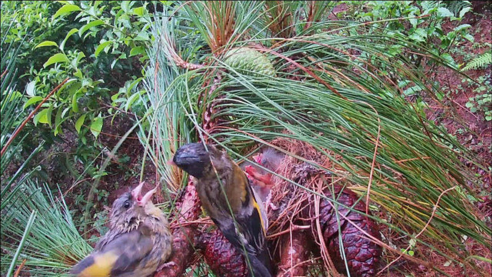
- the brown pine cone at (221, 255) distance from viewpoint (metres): 0.468
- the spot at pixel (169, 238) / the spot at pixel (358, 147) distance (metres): 0.184
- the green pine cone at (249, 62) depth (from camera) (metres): 0.527
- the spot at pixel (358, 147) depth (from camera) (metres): 0.441
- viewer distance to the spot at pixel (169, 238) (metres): 0.472
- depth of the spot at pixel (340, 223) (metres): 0.434
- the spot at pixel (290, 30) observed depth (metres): 0.646
